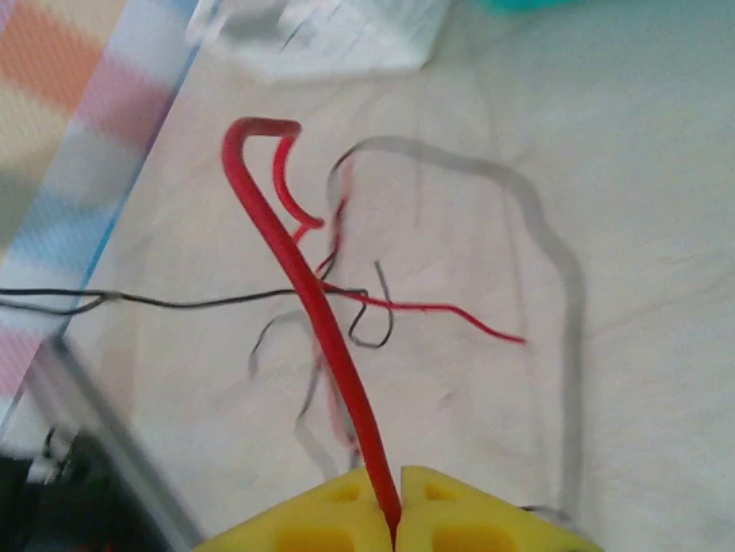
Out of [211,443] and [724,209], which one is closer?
[724,209]

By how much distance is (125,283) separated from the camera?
22.41 inches

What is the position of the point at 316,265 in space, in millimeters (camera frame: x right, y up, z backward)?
(-36, 7, -376)

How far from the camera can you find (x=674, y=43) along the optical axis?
0.256 metres

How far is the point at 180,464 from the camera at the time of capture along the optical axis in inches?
15.85

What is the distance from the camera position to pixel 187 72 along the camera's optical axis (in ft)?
2.309

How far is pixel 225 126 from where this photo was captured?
53.7cm

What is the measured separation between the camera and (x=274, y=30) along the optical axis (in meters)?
0.360

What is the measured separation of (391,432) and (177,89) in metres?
0.586

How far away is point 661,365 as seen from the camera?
213 millimetres

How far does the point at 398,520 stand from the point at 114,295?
1.892 feet

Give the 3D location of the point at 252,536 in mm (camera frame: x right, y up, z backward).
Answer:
(-15, -34, -68)

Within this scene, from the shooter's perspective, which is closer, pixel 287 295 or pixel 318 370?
pixel 318 370

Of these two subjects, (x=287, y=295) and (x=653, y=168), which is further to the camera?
(x=287, y=295)

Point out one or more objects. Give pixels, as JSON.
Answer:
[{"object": "red cable", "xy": [313, 295]}]

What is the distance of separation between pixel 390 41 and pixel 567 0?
10.7 cm

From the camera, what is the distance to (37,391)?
628 millimetres

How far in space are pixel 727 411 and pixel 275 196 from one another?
1.123ft
